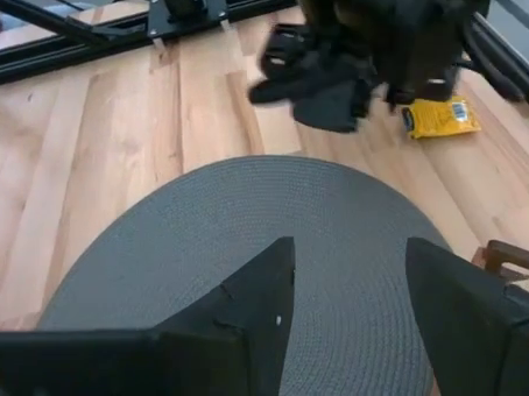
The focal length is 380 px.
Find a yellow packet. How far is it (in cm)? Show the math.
Pixel: (434, 118)
Edges: (405, 120), (473, 113)
Size in the image = sqrt((473 - 405)**2 + (120 - 113)**2) = 68 px
True size ~ 7.3 cm
Depth = focal length * true size / size in the image = 380 * 7.3 / 68 = 40.8 cm
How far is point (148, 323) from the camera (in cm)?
31.9
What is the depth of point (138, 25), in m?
0.60
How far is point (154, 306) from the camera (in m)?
0.33
